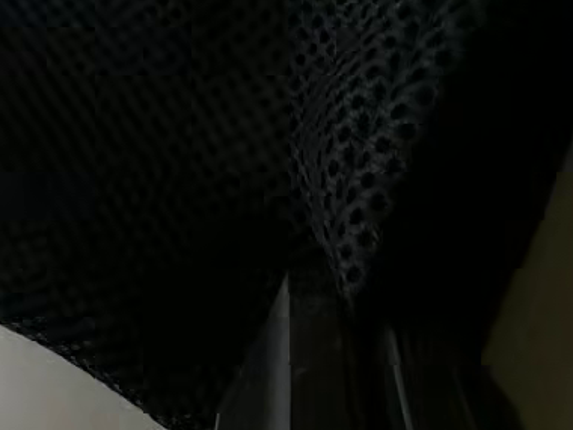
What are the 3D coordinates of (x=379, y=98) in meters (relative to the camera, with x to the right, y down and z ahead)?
(0.012, -0.015, 0.080)

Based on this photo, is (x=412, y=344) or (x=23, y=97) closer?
(x=412, y=344)

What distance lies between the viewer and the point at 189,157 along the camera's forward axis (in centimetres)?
11.4

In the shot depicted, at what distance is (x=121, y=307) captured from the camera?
114mm

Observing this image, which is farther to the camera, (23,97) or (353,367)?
(23,97)

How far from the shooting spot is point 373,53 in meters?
0.086

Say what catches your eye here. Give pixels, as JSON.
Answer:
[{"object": "mesh fabric", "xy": [183, 138]}]

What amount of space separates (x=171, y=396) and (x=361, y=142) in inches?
2.40

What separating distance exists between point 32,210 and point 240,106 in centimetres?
5.1

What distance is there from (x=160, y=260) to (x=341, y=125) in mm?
46

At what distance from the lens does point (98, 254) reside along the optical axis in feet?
0.385

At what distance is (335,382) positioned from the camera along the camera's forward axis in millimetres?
63

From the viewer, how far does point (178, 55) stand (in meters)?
0.119

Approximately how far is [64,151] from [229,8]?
0.149 ft

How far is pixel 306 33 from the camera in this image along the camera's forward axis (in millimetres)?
106

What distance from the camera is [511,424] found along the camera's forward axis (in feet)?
0.202

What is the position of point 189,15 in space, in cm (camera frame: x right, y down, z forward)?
(-1.9, -3.9, 11.9)
